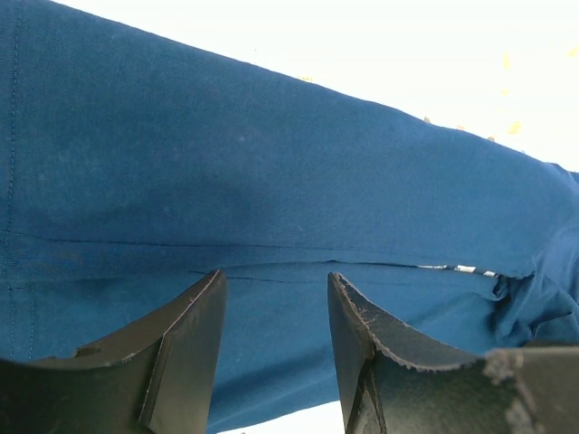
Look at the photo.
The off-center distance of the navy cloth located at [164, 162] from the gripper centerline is 4.6 cm to the left.
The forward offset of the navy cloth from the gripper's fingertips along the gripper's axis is 3.4 cm.
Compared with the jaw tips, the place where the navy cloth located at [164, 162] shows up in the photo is higher.
